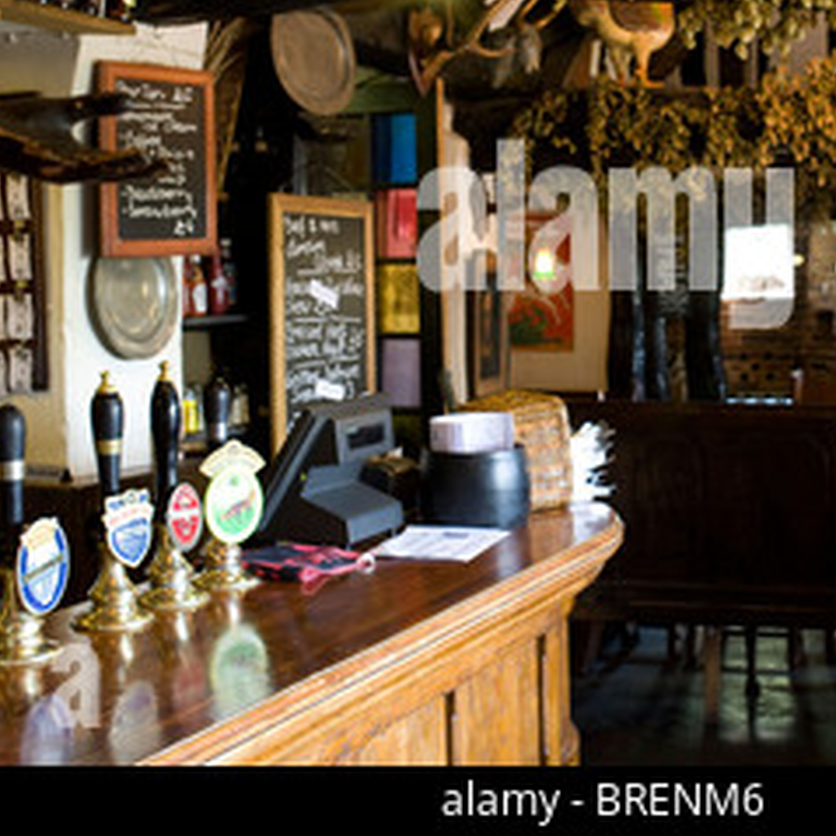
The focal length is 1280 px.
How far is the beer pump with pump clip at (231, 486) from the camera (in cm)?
236.1
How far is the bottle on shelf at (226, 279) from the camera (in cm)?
612.1
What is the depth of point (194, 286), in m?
5.75
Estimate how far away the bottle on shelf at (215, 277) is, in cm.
593.0
